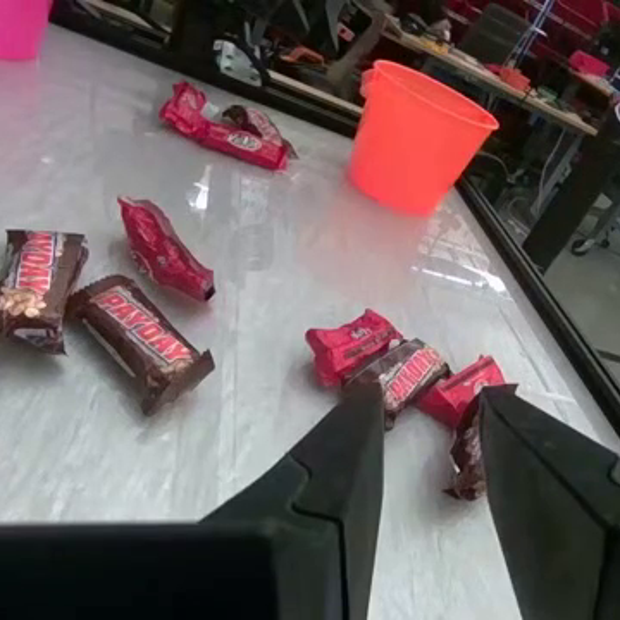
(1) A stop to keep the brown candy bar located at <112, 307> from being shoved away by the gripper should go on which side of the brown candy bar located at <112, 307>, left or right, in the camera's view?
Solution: Left
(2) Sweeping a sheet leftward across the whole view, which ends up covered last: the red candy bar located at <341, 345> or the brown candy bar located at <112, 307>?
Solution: The brown candy bar
